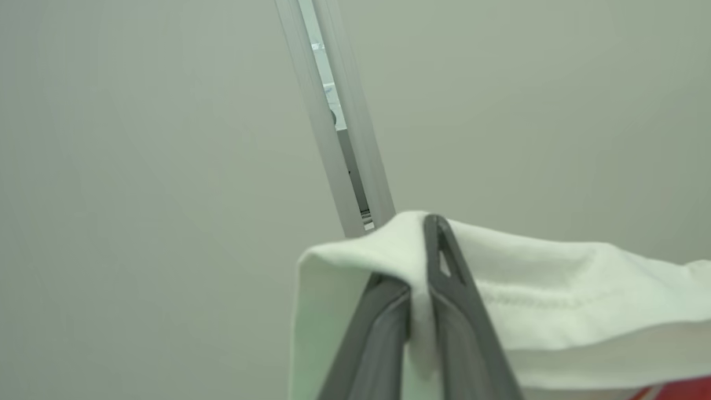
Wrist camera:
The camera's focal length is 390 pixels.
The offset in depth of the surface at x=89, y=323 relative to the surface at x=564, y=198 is -15.4 cm.
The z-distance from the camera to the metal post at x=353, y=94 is 56.8 cm.
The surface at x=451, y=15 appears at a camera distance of 60.6 cm.
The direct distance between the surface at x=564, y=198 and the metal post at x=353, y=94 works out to 41.8 cm.
